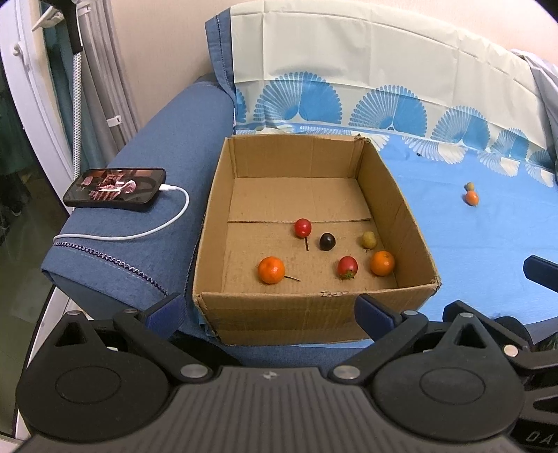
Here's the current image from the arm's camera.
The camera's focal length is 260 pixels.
Quick check: how far is the dark fruit seen at [327, 242] from the cherry tomato seen at [302, 228] (centimeters)? Leave out the unit.
4.7
The small green fruit seen at [469, 186] is how far from the camera (centimeters)? Leave out the unit.
54.4
Compute the depth of the phone seen at [115, 188] in camera coordinates. Measure in centimeters. Leave out the unit.
30.6
distance the strawberry seen at [347, 267] and the greenish fruit seen at [368, 240]
Measure in centimeters. Leave out the unit.
7.3
What is the Euclidean distance between the blue cloth seen at [471, 244] and the spot at [295, 313] (centimeters)? Leave out the unit.
44.2
